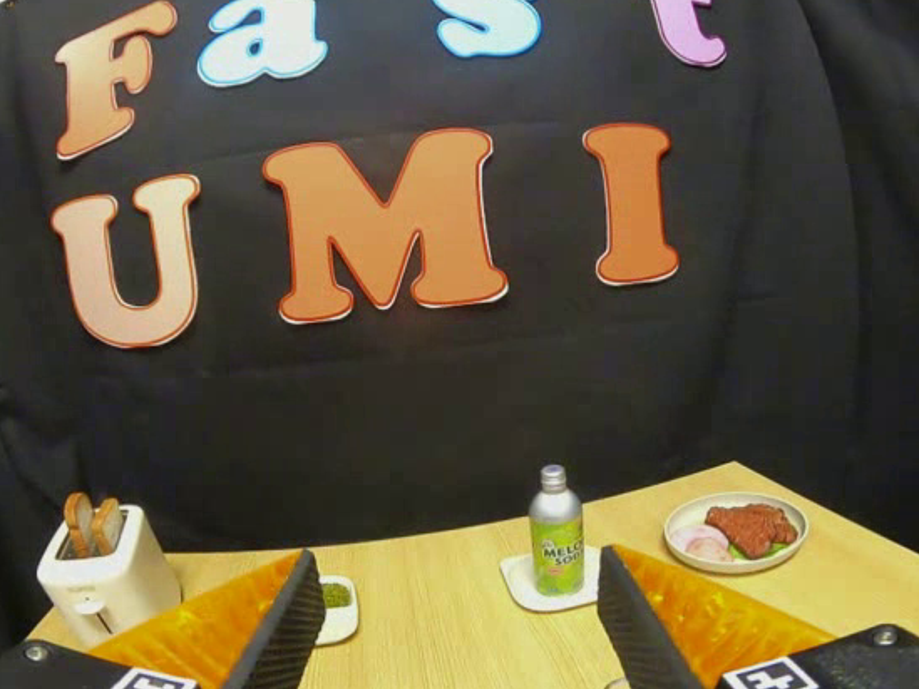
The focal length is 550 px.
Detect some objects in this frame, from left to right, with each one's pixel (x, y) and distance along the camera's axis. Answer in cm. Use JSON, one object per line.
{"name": "colorful letter", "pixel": [82, 224], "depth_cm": 77.9}
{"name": "colorful letter", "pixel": [96, 61], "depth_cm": 75.0}
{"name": "white toaster", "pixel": [101, 597], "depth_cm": 41.7}
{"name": "colorful letter", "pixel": [436, 201], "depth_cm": 83.4}
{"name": "green bottle", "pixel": [554, 514], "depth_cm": 56.0}
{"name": "colorful letter", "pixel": [636, 251], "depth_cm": 88.9}

